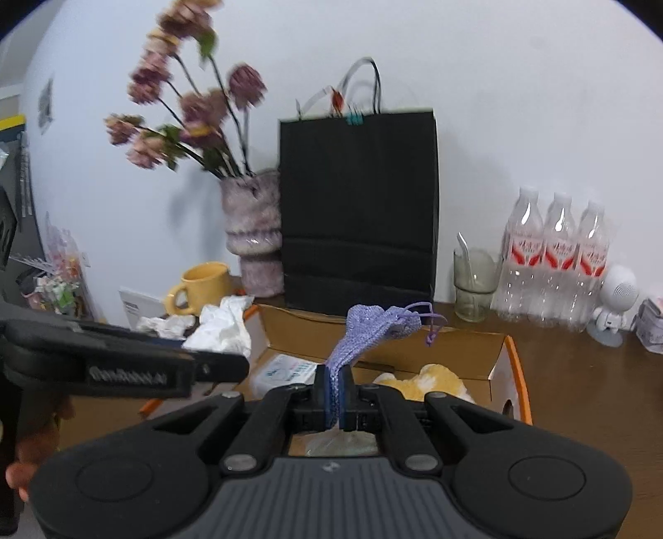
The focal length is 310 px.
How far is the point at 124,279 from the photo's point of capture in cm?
106.5

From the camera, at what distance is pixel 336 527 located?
0.039 meters

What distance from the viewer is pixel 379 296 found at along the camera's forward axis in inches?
19.18

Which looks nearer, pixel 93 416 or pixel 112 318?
pixel 93 416

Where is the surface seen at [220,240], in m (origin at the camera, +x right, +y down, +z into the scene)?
(-0.285, -0.148, 0.745)

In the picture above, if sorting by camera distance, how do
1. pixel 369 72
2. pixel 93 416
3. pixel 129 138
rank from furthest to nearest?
pixel 129 138 → pixel 369 72 → pixel 93 416

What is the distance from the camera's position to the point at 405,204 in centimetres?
40.9

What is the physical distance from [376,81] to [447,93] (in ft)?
0.411

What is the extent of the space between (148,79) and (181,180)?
1.385 feet

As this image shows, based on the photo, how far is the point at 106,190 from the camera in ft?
2.958

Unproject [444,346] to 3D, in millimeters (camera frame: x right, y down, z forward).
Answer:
(134, 58, 349)

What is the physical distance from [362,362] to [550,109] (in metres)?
0.507

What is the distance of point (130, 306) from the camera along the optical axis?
1.117 metres

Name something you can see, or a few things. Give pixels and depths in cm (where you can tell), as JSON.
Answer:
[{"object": "purple knitted pouch", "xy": [365, 332]}, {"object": "box", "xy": [510, 365], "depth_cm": 28.2}, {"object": "yellow plush toy", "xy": [427, 382], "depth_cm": 28.1}, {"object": "glass", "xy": [475, 286]}, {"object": "white packet", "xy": [286, 369], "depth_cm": 33.5}]

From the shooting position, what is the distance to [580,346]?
0.384 m

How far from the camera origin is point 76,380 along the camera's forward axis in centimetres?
7.9

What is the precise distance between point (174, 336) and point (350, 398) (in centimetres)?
45.7

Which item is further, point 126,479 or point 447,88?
point 447,88
